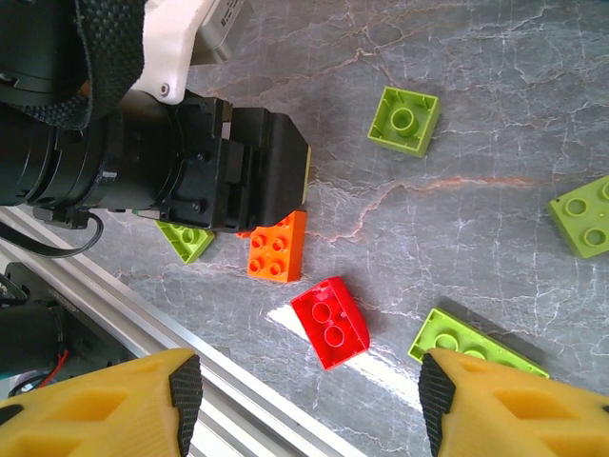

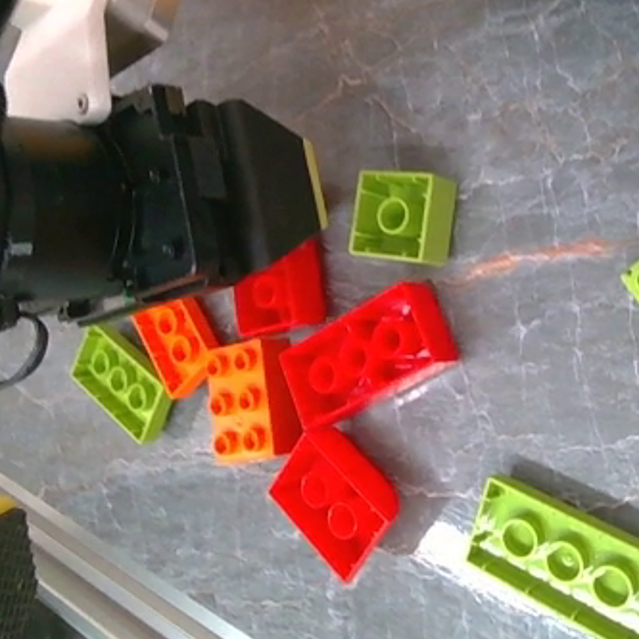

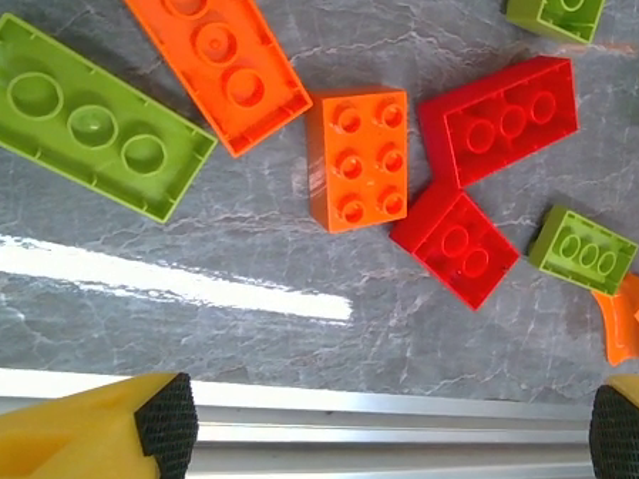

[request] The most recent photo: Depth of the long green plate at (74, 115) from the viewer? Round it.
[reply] 6 inches
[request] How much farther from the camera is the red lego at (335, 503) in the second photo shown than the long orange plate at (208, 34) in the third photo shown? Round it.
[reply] 4 inches
